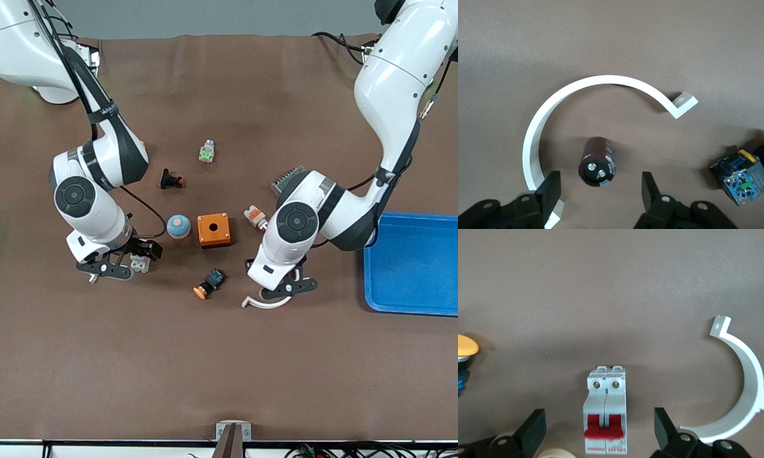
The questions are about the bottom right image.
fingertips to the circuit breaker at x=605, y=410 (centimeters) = 1.4
